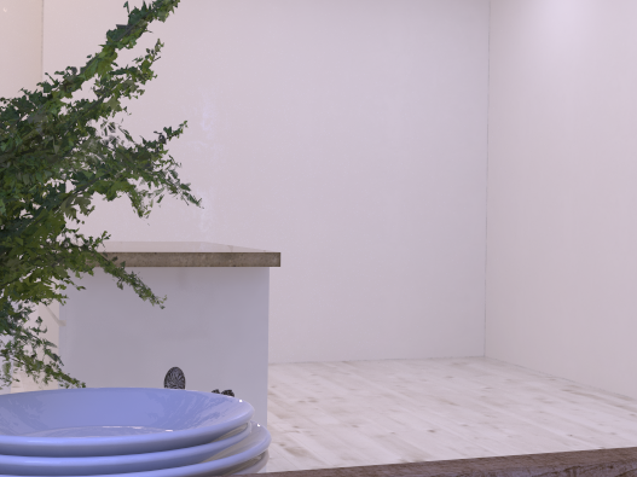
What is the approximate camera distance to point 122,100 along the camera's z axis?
6.58 metres

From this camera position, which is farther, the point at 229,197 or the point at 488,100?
the point at 488,100

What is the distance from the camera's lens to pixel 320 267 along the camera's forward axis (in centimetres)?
699

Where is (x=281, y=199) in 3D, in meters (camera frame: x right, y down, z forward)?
(-0.24, -0.25, 6.90)

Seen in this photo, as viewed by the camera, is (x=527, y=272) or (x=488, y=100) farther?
(x=488, y=100)

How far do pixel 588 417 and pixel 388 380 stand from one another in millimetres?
1402

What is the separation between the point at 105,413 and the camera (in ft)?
1.81

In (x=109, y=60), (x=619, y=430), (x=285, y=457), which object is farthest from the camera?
(x=619, y=430)

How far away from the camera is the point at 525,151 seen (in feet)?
22.4

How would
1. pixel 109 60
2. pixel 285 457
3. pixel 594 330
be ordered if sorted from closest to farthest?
pixel 109 60
pixel 285 457
pixel 594 330

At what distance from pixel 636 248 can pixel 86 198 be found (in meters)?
5.37

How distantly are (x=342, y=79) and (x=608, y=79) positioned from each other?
1.83 metres

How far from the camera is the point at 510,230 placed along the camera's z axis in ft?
23.0

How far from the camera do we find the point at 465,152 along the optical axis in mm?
7290

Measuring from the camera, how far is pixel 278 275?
22.7 feet

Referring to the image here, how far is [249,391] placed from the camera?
3.46m

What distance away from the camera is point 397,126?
7.13m

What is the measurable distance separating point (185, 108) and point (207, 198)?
0.58 metres

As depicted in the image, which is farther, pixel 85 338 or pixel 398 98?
pixel 398 98

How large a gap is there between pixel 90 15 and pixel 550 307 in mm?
3315

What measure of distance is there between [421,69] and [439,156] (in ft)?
1.97

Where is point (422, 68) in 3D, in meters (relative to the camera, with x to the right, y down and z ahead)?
(0.70, -1.15, 7.18)

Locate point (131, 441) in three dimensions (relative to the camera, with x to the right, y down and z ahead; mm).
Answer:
(-75, 81, 435)
